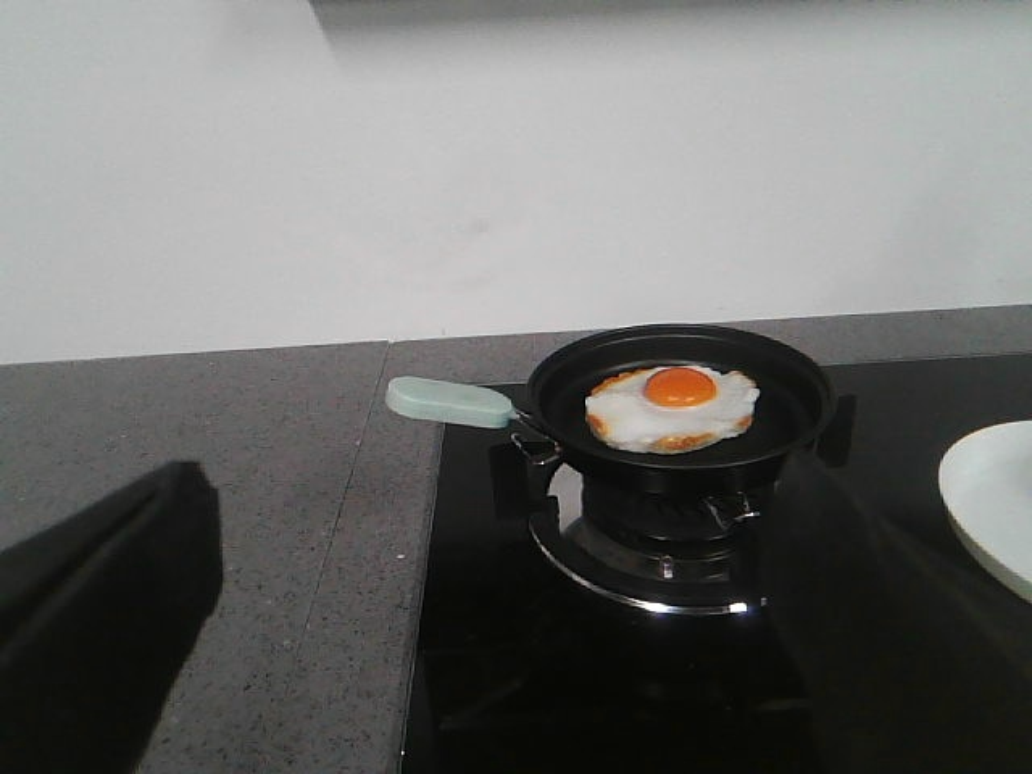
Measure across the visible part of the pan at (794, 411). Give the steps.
Physical size ~ 22.8 cm
Opposite edges: (394, 409), (832, 409)
Size in pixels = 832 - 394 = 438 px
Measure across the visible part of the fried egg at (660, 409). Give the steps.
Physical size ~ 9.2 cm
Opposite edges: (586, 409), (752, 409)
Size in pixels = 752 - 586 = 166 px
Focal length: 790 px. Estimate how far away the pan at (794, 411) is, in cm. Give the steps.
Distance from the camera = focal length * physical size / size in pixels = 790 * 22.8 / 438 = 41.1 cm
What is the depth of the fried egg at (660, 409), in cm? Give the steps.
Distance from the camera = focal length * physical size / size in pixels = 790 * 9.2 / 166 = 43.8 cm
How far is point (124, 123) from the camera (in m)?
0.634
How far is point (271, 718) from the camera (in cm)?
36.9
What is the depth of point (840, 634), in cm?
8.6
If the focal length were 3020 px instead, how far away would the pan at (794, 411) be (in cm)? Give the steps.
Distance from the camera = focal length * physical size / size in pixels = 3020 * 22.8 / 438 = 157.2 cm
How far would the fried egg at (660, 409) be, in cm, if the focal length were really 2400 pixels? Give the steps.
Distance from the camera = focal length * physical size / size in pixels = 2400 * 9.2 / 166 = 133.0 cm
